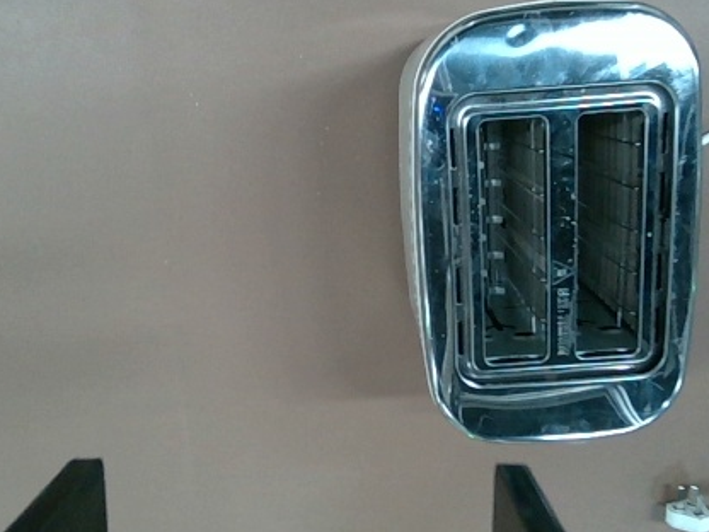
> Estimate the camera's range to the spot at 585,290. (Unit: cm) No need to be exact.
47
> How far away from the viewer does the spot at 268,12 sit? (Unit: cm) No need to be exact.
50
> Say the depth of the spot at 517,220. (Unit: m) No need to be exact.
0.42
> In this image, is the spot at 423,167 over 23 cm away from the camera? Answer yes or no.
Yes
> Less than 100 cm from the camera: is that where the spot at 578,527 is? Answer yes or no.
Yes
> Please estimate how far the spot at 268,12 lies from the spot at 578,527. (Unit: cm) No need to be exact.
53
